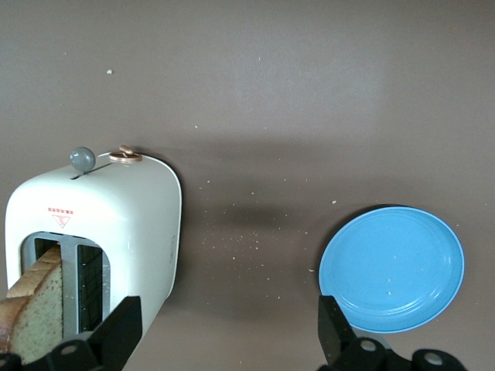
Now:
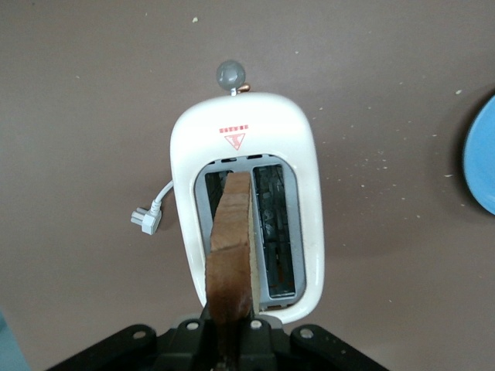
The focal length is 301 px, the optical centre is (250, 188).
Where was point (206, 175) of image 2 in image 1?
[36, 239]
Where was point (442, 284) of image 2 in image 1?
[289, 360]
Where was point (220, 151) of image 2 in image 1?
[48, 225]
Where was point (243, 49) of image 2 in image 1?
[148, 110]
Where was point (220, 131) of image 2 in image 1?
[49, 209]
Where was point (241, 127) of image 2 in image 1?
[67, 212]
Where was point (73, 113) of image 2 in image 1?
out of view
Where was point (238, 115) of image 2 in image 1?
[67, 200]
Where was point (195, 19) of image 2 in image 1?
[109, 71]
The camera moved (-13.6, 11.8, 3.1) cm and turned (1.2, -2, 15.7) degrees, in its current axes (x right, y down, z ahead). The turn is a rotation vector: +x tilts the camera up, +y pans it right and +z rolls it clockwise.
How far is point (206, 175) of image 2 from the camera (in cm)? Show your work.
Same point in image 1: (36, 239)
Lens distortion: small
Without the rotation = (36, 239) rotated by (-1.2, 2, -15.7) degrees = (72, 298)
Parallax in x = 72 − 206 = -134 px
Pixels from centre = 72 − 250 = -178 px
Depth = (focal length × move right − pixels from centre × move ahead) / parallax = (301 × (-13.6) − (-178) × 3.1) / (-134) = (-4093.6 − (-551.8)) / (-134) = -3541.8 / (-134) = 26.4 cm
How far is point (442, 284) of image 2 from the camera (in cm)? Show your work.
Same point in image 1: (289, 360)
Lens distortion: small
Without the rotation = (289, 360) rotated by (-1.2, 2, -15.7) degrees = (347, 351)
Parallax in x = 347 − 442 = -95 px
Pixels from centre = 347 − 250 = 97 px
Depth = (focal length × move right − pixels from centre × move ahead) / parallax = (301 × (-13.6) − 97 × 3.1) / (-95) = (-4093.6 − 300.7) / (-95) = -4394.3 / (-95) = 46.3 cm
